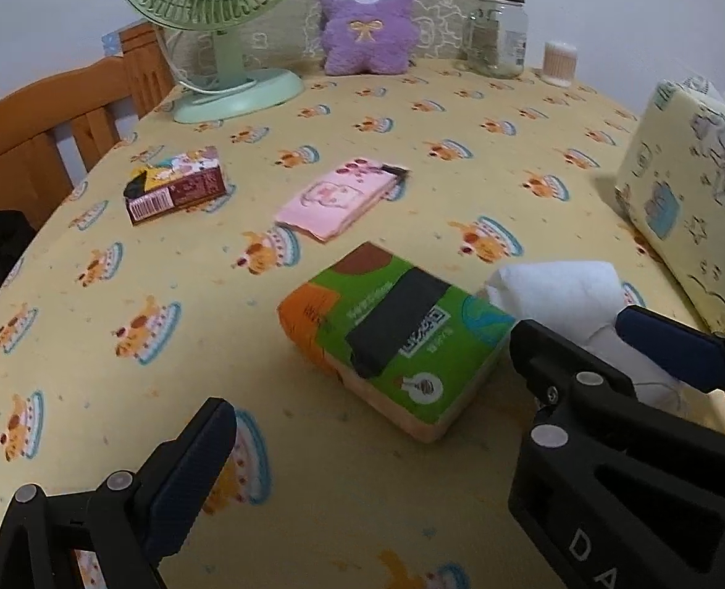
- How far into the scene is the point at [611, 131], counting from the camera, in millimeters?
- 341 mm
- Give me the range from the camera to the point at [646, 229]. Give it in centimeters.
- 19.2 cm
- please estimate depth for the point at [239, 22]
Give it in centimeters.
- 31.0 cm
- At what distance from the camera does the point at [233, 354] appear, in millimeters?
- 155 mm
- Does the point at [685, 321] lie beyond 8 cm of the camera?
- yes
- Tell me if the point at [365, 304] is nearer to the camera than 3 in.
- no
